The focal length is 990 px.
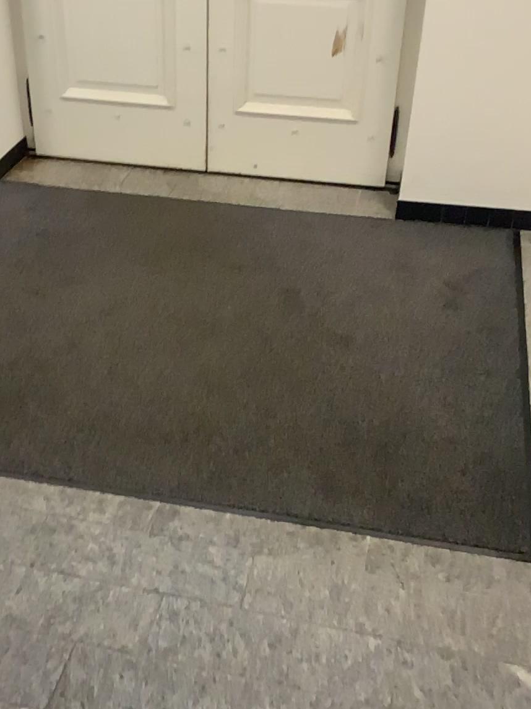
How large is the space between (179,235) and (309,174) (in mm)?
757

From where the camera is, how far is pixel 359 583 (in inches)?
104

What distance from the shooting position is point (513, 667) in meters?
2.44

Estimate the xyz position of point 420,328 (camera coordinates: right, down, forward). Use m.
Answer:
(0.57, -0.10, 3.69)

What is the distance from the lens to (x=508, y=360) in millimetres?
3539

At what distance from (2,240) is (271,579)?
86.5 inches

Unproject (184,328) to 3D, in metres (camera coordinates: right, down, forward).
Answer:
(-0.30, -0.10, 3.64)

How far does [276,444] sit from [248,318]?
74cm

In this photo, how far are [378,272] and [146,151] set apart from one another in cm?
140

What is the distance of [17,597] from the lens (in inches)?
99.8

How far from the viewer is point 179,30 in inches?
173

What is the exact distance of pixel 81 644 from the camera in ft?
7.97

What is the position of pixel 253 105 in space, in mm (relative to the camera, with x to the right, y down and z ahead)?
(-56, -1144, 4515)

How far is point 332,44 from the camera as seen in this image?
4.31 meters

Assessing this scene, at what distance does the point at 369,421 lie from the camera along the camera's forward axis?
322cm

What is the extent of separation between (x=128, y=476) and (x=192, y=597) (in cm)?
52

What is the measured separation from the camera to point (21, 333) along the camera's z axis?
3568 millimetres
